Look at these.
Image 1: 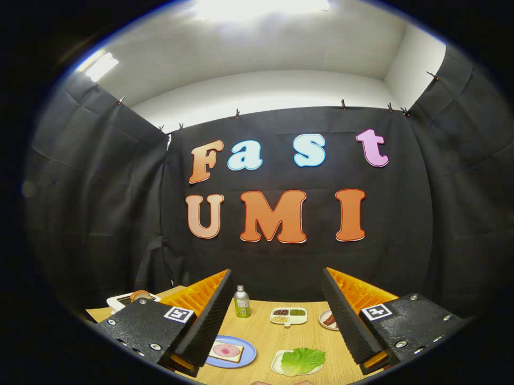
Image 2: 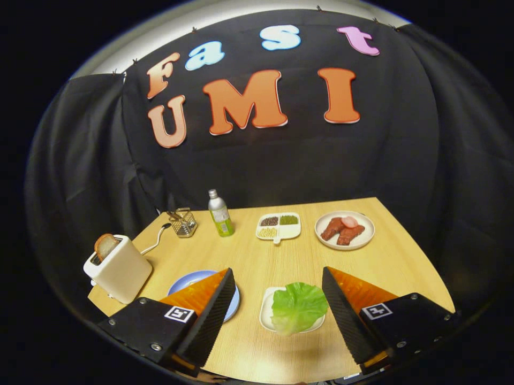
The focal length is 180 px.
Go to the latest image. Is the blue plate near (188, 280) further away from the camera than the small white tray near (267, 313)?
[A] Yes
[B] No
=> [A]
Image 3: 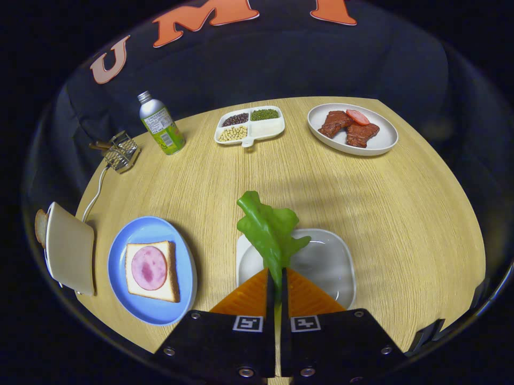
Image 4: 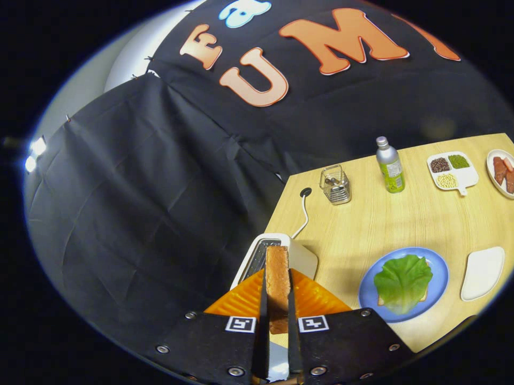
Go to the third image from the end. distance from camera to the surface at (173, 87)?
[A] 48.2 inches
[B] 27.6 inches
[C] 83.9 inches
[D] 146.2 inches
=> [B]
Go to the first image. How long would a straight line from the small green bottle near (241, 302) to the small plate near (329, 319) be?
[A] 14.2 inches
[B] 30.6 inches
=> [A]
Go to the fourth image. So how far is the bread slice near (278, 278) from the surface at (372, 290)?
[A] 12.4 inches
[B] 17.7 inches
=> [A]
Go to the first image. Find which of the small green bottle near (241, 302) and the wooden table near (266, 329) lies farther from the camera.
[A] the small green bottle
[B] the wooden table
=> [A]
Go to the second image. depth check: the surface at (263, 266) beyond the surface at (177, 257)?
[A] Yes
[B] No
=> [B]
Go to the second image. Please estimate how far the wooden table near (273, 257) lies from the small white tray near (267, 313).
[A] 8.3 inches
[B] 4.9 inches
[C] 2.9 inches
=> [A]
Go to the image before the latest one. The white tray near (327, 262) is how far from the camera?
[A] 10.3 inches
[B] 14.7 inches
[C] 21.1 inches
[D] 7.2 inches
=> [D]
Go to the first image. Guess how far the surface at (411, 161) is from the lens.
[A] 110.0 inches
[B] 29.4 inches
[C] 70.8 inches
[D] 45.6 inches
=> [B]
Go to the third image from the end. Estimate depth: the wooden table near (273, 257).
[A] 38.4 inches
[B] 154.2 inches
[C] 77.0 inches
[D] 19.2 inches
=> [D]
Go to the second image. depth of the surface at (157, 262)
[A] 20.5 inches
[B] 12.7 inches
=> [A]
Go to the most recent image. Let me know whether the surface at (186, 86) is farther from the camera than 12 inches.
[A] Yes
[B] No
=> [A]
